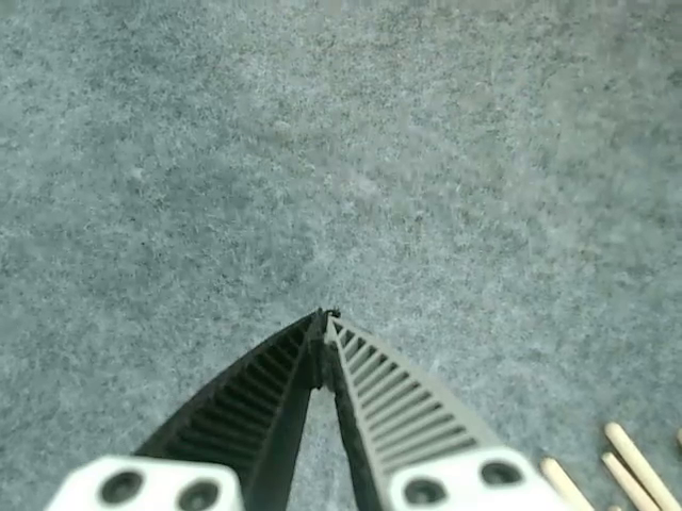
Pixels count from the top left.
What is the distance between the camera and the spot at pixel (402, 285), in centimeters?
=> 17.4 centimeters
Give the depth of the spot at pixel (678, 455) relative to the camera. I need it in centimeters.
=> 16.0 centimeters
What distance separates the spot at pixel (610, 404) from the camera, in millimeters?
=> 164 millimeters
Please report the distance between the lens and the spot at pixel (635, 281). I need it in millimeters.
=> 172 millimeters
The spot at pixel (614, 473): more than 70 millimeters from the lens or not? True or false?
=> true
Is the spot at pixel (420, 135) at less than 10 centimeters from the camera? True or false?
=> false
